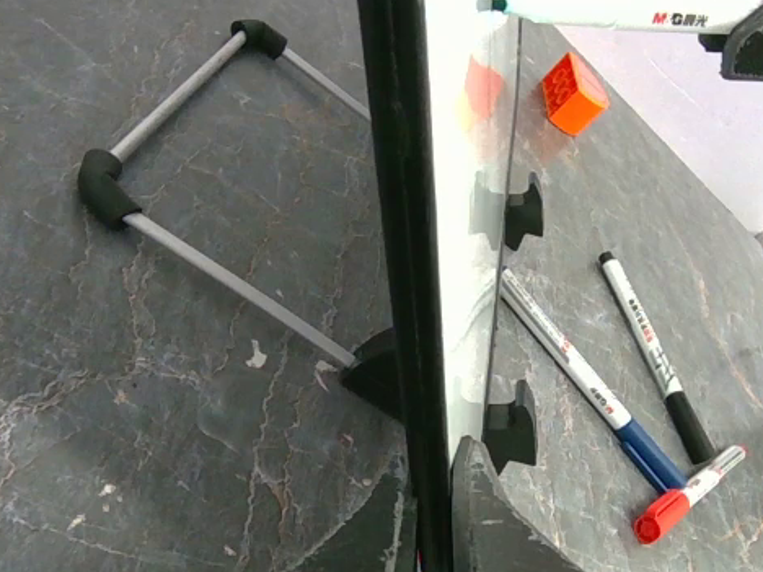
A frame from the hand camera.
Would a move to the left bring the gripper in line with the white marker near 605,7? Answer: no
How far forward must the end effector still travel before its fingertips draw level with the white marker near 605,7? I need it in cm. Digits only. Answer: 10.3
